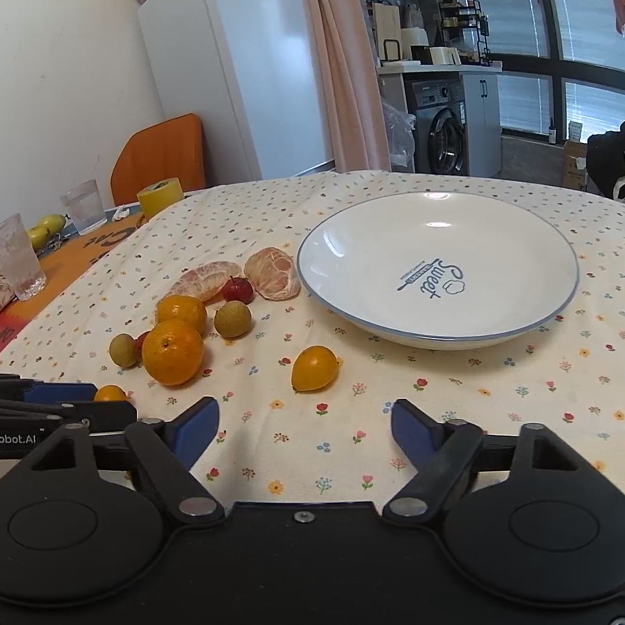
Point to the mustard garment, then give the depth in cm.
No mustard garment in view, so I can't say.
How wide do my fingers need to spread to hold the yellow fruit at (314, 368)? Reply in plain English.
Width-wise, the yellow fruit at (314, 368) comes in at 2.7 centimetres.
